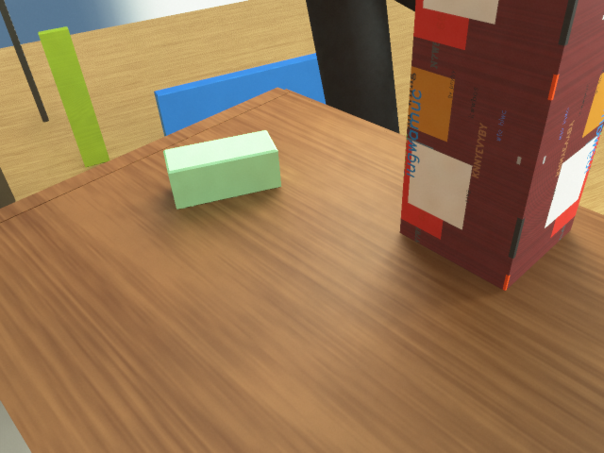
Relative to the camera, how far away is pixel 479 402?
0.776 feet

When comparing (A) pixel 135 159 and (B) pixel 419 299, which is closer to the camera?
(B) pixel 419 299

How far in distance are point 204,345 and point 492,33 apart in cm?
19.3

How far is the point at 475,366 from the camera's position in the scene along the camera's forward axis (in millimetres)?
251

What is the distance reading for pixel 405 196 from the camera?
1.019ft

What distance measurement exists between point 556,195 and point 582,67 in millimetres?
71

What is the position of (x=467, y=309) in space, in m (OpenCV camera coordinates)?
(0.085, 0.042, 0.279)

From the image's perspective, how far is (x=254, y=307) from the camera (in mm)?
289

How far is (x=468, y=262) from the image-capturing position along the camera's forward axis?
0.974 feet

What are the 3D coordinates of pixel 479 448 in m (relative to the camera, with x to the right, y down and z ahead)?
(0.072, 0.089, 0.220)

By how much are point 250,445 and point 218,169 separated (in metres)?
0.182

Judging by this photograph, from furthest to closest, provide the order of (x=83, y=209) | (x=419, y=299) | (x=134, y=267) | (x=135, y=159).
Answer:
(x=135, y=159), (x=83, y=209), (x=134, y=267), (x=419, y=299)

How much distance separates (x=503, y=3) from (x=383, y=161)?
0.184 m

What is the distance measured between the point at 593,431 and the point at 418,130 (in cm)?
15.6

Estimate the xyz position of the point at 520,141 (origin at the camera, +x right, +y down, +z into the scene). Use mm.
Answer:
(95, -37, 239)

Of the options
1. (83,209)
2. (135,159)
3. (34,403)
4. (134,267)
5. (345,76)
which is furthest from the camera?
(345,76)

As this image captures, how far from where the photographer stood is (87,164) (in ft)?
8.953

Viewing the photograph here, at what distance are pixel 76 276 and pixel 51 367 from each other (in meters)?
0.065

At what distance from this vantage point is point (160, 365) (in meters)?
0.262

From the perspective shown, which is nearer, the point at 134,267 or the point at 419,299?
the point at 419,299

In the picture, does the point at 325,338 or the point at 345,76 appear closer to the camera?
the point at 325,338

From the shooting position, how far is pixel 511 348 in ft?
0.847

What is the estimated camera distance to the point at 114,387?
0.832ft
